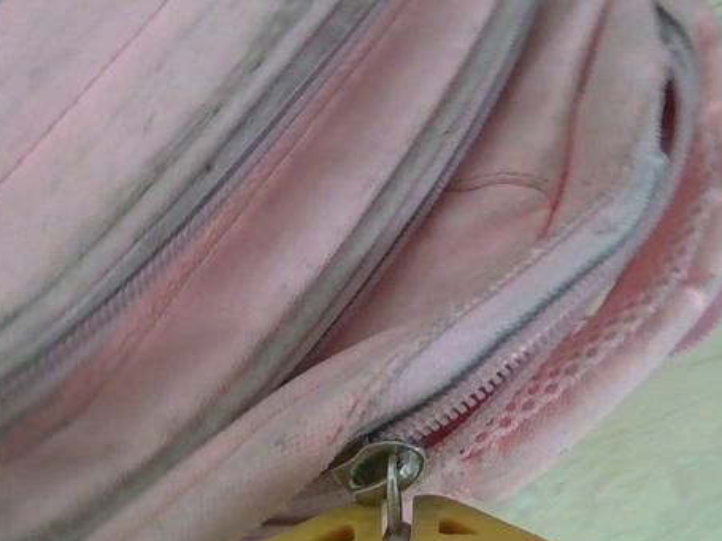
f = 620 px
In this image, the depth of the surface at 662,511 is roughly 19.0 centimeters.
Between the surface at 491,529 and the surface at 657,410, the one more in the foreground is the surface at 491,529.
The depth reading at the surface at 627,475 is 19.2 centimeters.
